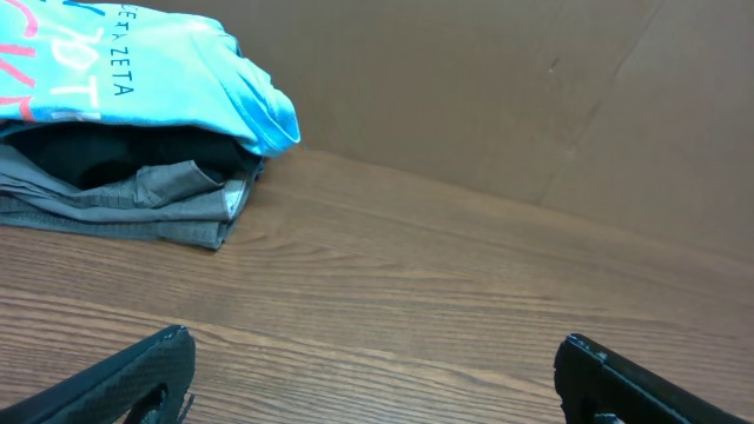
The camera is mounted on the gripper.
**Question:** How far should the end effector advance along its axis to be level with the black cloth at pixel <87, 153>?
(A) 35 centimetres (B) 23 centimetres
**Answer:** B

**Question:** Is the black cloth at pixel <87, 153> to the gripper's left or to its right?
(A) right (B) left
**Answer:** B

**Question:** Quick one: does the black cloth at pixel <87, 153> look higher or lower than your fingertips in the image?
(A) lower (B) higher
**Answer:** B

